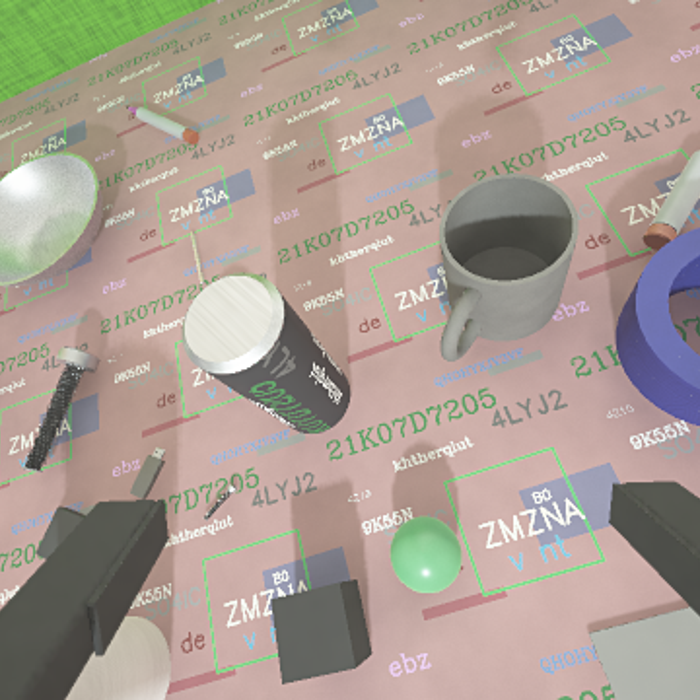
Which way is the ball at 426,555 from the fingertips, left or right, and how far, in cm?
Something like 3.5 cm to the right.
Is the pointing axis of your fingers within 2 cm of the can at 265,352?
Nope.
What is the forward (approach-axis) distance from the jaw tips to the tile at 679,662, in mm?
Looks like 105 mm.
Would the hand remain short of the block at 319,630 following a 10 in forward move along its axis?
Nope.
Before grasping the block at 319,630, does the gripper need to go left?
Yep.
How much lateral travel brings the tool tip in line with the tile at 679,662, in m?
Maybe 0.158 m to the right.
